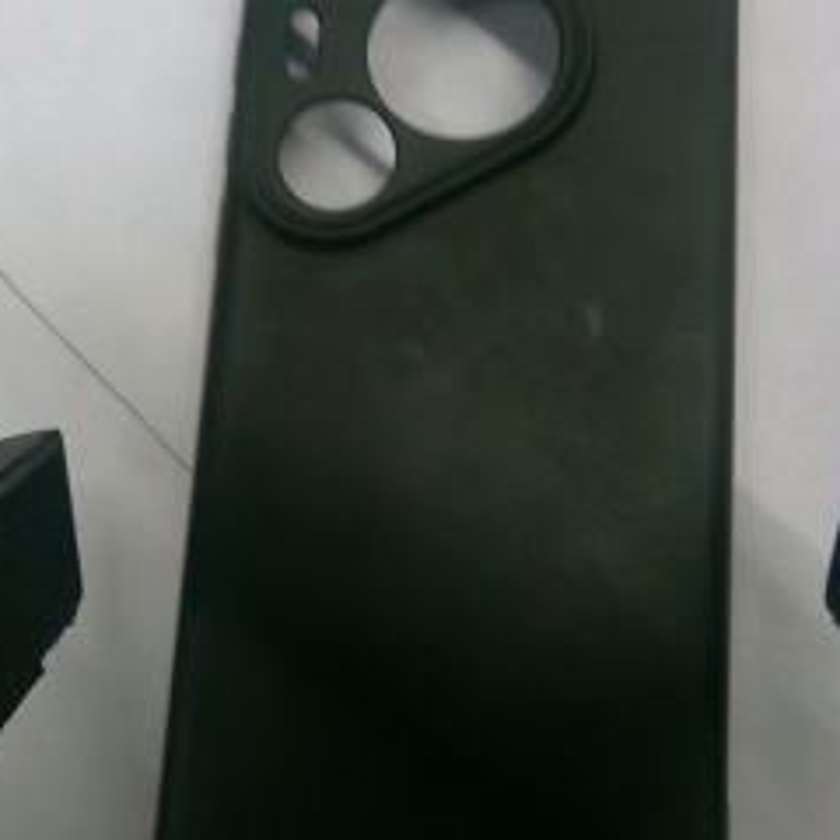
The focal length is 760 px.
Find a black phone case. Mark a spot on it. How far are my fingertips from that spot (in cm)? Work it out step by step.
Where the fingertips would meet: at (439, 477), depth ≈ 11.2 cm
Black phone case: at (474, 439), depth ≈ 11.1 cm
Ahead = object depth - fingertip depth = 11.1 - 11.2 = -0.1 cm
Right of the fingertips ≈ 0.5 cm
Down from the fingertips ≈ -0.6 cm
Straight-line distance = √(ahead² + right² + down²) = √((-0.1)² + 0.5² + (-0.6)²) = 0.8 cm
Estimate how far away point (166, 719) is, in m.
0.116
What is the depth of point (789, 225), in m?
0.118
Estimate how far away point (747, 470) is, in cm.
11.4
